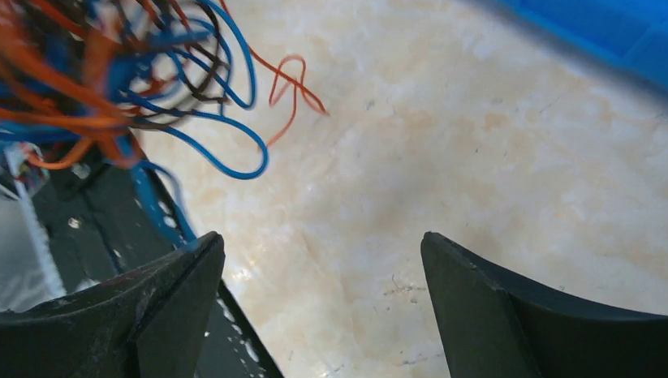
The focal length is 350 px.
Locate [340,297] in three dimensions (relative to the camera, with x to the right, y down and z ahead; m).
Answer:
(0.004, 0.069, 0.222)

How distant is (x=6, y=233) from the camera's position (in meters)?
0.343

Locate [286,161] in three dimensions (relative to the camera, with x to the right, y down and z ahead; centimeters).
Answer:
(-3.6, -2.1, 26.6)

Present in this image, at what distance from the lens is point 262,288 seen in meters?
0.242

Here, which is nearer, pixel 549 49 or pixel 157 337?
pixel 157 337

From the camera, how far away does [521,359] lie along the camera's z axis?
7.4 cm

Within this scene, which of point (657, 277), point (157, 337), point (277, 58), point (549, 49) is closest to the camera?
point (157, 337)

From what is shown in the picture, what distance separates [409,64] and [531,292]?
208 mm

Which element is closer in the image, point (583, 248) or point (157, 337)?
point (157, 337)

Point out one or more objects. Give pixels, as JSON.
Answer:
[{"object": "cables", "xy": [112, 75]}]

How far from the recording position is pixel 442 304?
0.124m

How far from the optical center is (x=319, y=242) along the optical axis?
238 mm

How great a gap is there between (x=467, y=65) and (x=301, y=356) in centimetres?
22.2

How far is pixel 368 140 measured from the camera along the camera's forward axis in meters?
0.248

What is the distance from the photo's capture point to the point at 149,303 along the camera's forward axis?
0.286 ft

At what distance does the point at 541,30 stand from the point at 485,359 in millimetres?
227

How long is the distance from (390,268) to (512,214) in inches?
3.08

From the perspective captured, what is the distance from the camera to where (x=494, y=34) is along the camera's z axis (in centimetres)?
24.1
